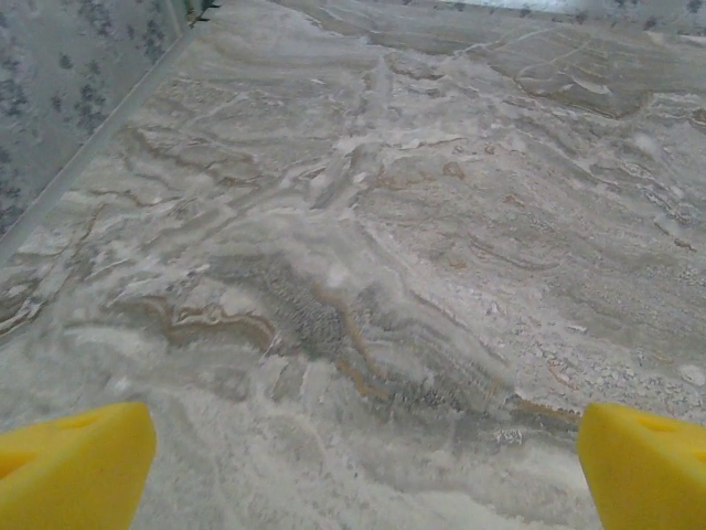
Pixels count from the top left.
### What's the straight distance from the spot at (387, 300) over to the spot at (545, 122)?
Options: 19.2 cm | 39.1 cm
19.2 cm

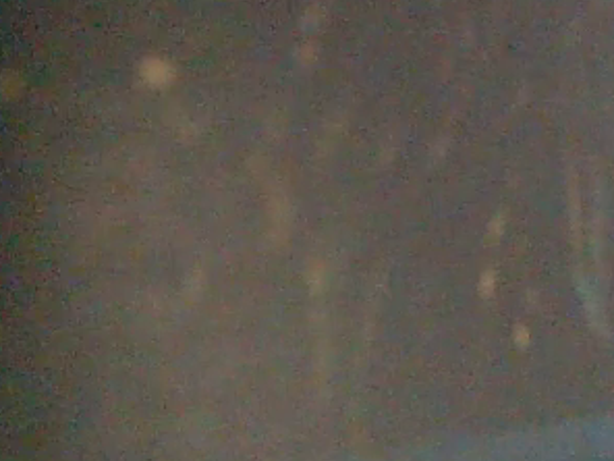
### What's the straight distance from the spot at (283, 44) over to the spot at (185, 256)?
1.3 cm

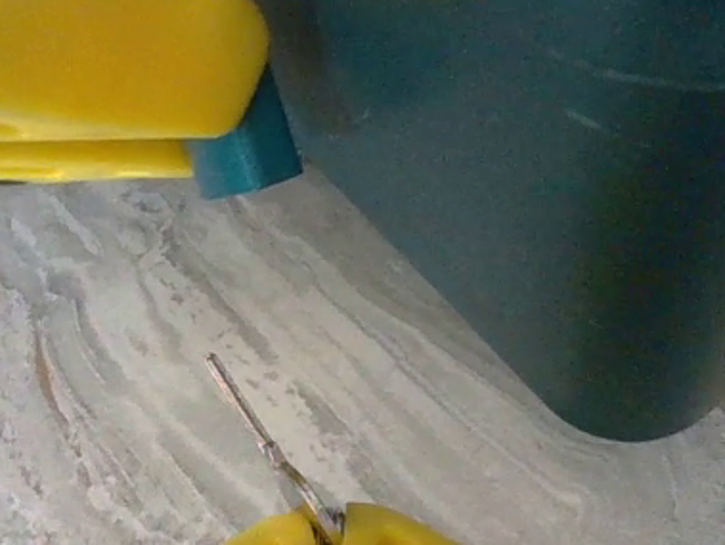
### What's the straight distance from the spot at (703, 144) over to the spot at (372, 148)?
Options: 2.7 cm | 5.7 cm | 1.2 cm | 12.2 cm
5.7 cm

